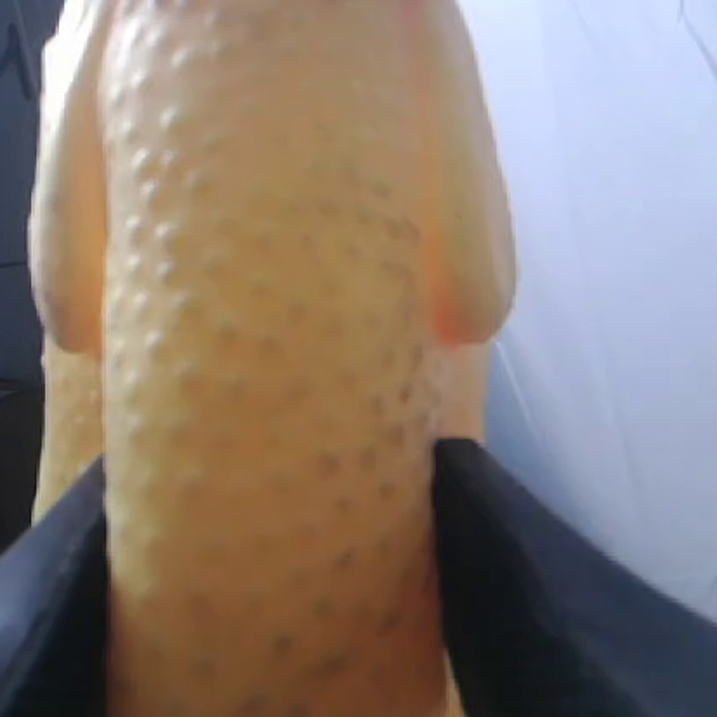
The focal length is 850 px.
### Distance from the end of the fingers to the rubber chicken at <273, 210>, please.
Close to 5.1 centimetres.

